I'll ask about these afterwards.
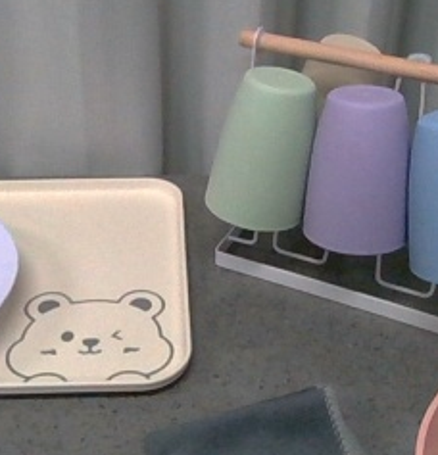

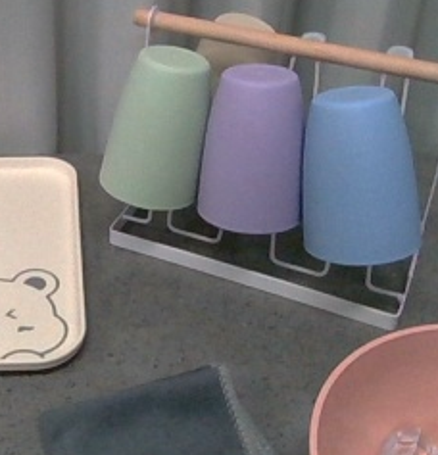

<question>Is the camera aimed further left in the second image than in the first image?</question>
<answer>No</answer>
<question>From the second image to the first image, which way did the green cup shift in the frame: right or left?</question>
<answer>Right</answer>
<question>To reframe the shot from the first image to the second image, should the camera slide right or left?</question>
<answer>Right</answer>
